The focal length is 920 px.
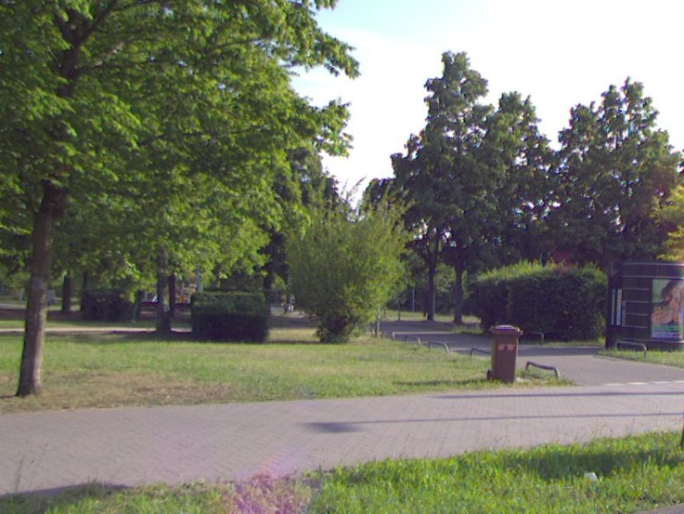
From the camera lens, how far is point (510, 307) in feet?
109

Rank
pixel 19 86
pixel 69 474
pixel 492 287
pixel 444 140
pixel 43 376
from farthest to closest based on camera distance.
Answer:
pixel 444 140, pixel 492 287, pixel 43 376, pixel 19 86, pixel 69 474

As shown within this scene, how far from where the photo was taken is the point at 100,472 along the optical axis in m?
6.89

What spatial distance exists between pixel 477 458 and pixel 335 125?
259 inches

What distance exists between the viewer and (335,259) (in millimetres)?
28823

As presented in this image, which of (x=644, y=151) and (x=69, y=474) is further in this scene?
(x=644, y=151)

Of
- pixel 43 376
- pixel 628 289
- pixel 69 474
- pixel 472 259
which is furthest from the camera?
pixel 472 259

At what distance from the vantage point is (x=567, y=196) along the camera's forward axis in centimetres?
5035

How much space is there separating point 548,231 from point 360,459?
5207 centimetres

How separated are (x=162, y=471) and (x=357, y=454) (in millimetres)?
1717

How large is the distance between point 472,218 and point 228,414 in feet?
118

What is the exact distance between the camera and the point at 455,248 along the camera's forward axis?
4910cm

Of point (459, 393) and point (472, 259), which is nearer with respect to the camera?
point (459, 393)

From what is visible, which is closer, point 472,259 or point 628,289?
point 628,289

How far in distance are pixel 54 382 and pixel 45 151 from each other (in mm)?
4258

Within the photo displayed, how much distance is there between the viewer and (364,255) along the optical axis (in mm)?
28408

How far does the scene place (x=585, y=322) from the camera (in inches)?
1249

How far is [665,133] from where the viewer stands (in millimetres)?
56296

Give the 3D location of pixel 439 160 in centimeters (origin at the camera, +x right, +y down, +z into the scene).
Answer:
(499, -465, 4669)

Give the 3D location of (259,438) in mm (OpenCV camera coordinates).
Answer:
(-764, 1632, 8659)

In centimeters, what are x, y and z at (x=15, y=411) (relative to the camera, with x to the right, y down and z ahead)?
(-337, 155, 984)

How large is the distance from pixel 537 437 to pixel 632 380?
6.84 metres

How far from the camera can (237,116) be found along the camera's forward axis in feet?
40.1
